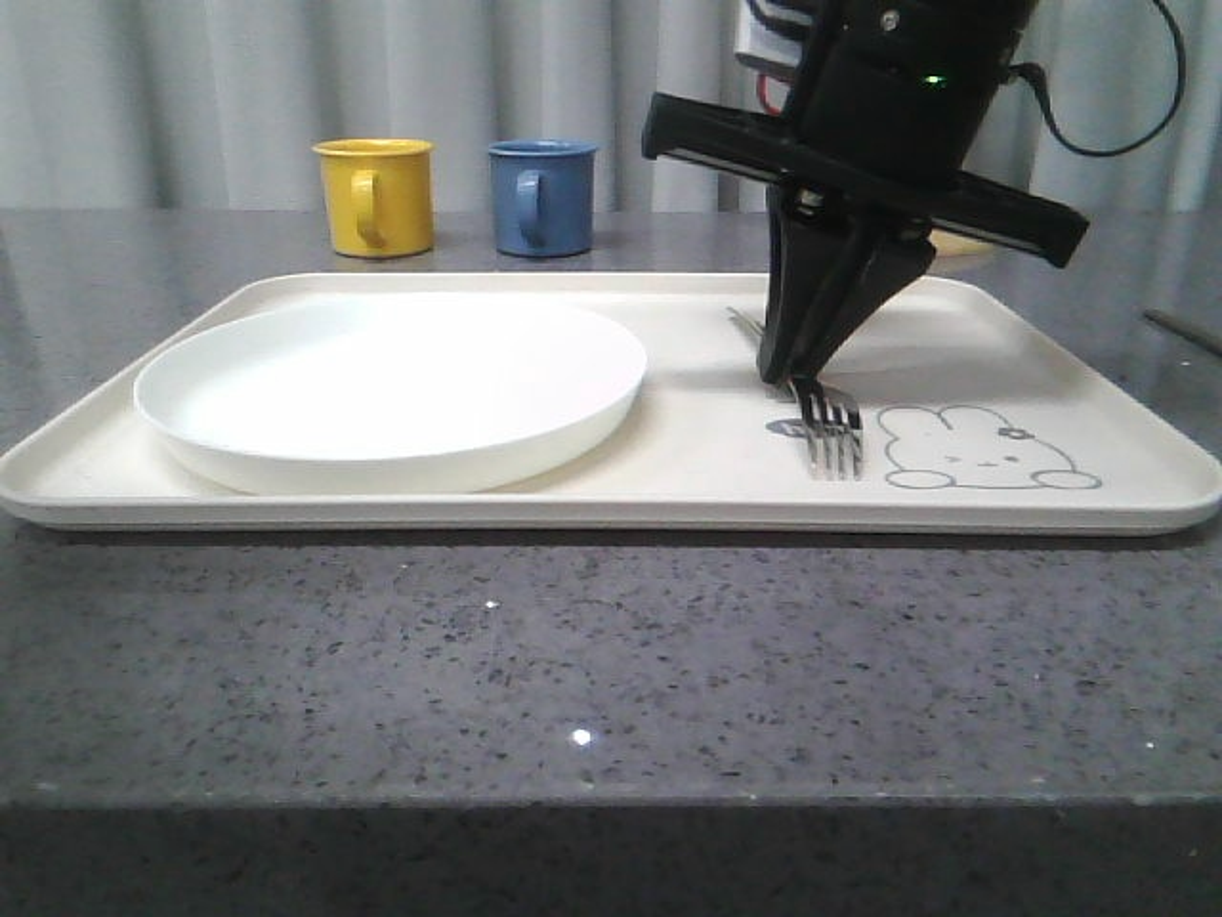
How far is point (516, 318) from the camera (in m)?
0.43
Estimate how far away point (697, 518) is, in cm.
26.7
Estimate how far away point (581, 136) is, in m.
0.75
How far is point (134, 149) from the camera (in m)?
0.77
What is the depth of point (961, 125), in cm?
30.6
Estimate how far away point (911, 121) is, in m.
0.30
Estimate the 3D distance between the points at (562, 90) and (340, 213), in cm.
23.0
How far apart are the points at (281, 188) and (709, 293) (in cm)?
43.7
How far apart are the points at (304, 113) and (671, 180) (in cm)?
29.9
